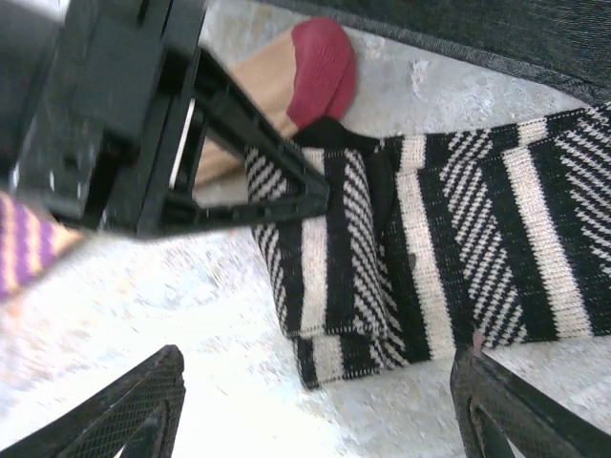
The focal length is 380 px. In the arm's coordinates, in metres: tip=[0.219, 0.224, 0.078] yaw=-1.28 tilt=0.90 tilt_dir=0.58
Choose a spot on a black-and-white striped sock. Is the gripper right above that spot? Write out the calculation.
Black-and-white striped sock: pixel (449, 239)
Spot straight below the gripper: (356, 371)
Offset right in the image ≈ 0.037 m
Offset up in the image ≈ 0.054 m
Image right, in the arm's axes = (cos(yaw), sin(yaw)) = (cos(-1.28), sin(-1.28)) = (0.287, -0.958)
Image up, in the arm's axes = (-sin(yaw), cos(yaw)) = (0.958, 0.287)
Move = offset right · image right + offset up · image up = 0.037 · (0.287, -0.958) + 0.054 · (0.958, 0.287) = (0.062, -0.020) m
New position = tip + move = (0.219, 0.224) + (0.062, -0.020) = (0.281, 0.204) m
Length of the move = √(0.062² + (-0.020)²) = 0.065 m
Lined up (within 0.02 m)? 0.065 ≥ 0.02, so no
